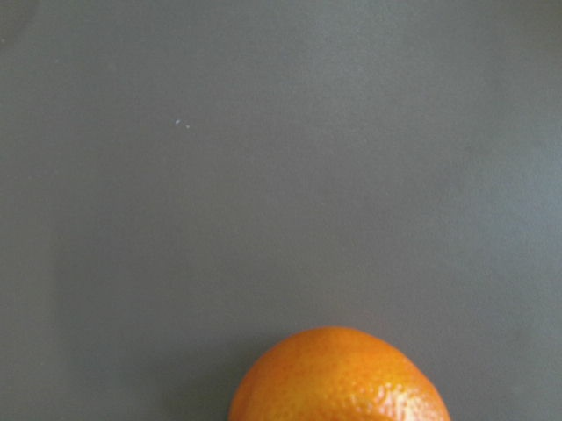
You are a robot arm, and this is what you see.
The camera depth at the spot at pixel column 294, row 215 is 174 millimetres.
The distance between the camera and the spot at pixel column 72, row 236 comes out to 174 millimetres.
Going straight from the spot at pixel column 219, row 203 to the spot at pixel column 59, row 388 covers 101 millimetres.
